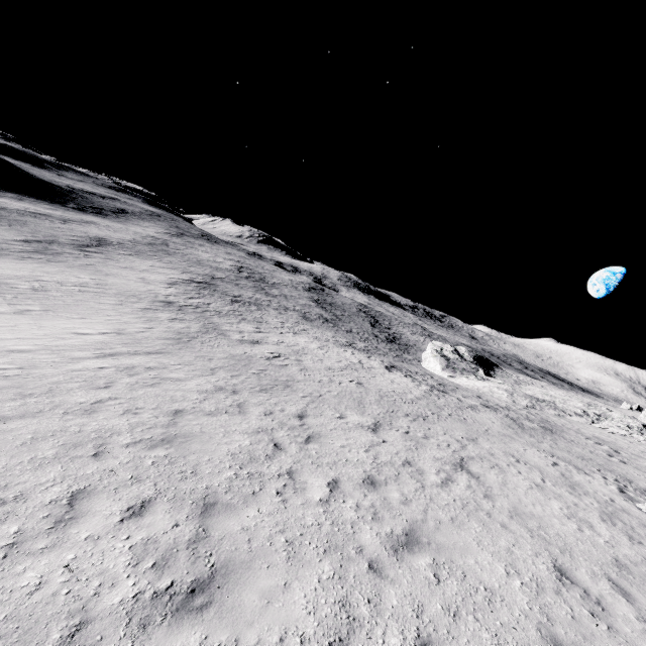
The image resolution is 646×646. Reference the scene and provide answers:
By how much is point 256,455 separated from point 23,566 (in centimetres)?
456

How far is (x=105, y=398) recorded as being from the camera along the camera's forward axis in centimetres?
948

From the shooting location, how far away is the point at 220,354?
18.1m

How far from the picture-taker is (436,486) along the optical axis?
8883mm

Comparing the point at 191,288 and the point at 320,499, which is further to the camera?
the point at 191,288

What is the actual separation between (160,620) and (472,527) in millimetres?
6428

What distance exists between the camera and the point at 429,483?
8898 millimetres

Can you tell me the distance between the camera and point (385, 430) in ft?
40.5

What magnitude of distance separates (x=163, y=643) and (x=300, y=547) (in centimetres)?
236

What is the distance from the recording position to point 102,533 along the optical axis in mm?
4941

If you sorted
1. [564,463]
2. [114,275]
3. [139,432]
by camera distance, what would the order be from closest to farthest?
1. [139,432]
2. [564,463]
3. [114,275]

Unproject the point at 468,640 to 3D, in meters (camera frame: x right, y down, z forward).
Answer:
(2.06, 4.48, 4.56)

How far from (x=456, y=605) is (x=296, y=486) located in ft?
11.7

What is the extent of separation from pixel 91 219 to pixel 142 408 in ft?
300

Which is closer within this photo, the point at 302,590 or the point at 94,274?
the point at 302,590

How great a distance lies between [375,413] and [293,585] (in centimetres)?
994

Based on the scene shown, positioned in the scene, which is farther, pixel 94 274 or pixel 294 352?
pixel 94 274

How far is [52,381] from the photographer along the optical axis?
9969mm

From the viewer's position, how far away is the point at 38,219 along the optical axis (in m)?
56.8

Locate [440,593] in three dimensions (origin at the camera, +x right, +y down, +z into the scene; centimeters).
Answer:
(192, 441, 527)

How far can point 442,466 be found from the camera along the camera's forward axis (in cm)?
1029

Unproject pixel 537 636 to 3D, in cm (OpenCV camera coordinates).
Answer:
(323, 472, 486)

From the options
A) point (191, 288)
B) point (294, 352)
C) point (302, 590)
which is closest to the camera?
point (302, 590)
